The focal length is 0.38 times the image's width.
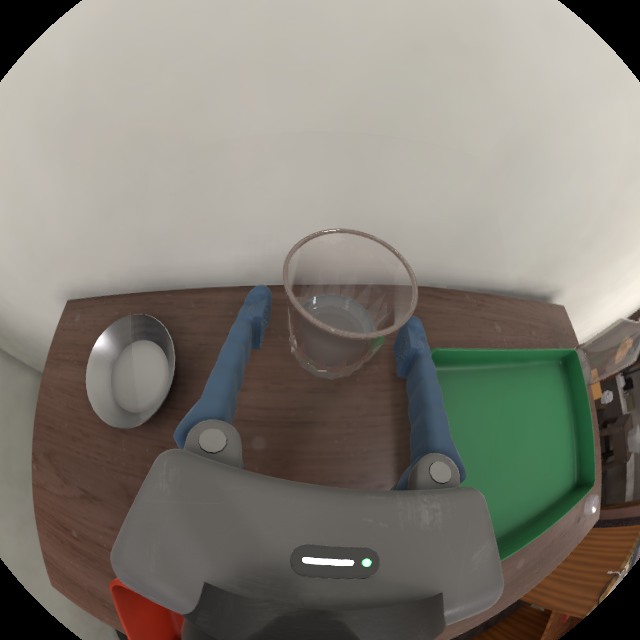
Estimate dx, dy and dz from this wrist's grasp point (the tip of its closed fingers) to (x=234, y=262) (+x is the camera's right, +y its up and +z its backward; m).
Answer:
(-0.085, 0.049, -0.016)

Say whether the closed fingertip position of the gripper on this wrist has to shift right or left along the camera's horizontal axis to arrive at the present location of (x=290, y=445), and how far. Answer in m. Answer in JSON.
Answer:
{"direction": "left", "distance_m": 0.033}

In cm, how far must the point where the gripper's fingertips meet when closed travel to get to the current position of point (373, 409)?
7.8

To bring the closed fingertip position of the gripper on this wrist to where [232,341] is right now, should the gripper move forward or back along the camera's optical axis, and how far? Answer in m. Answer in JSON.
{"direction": "back", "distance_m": 0.062}

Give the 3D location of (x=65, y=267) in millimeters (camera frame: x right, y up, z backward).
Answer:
(-266, 55, -145)

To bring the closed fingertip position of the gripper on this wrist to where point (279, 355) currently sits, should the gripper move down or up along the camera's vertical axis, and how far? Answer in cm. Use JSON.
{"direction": "down", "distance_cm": 2.9}

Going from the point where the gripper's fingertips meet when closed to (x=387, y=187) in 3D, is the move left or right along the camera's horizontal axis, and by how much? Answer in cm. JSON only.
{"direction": "right", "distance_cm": 3.4}

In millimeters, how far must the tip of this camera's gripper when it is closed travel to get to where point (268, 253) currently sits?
78

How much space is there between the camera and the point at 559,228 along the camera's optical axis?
15.9 centimetres

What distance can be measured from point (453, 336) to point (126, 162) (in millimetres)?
312

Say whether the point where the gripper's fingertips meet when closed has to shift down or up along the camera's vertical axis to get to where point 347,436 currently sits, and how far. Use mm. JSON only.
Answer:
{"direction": "down", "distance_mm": 88}

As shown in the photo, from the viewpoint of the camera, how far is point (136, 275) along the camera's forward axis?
18.3 centimetres

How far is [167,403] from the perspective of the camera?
0.526ft

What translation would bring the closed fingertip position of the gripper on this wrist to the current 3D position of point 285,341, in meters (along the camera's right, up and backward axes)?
(-0.041, -0.018, -0.023)

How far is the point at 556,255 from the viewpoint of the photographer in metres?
0.199

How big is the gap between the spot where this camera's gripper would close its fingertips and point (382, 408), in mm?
81

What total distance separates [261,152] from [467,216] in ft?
0.540

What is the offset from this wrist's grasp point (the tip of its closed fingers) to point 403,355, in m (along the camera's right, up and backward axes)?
(0.043, -0.023, 0.028)

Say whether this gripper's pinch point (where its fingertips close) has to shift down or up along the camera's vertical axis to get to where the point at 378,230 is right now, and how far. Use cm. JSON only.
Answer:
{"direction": "up", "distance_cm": 7.1}

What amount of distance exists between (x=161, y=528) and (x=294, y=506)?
31 millimetres
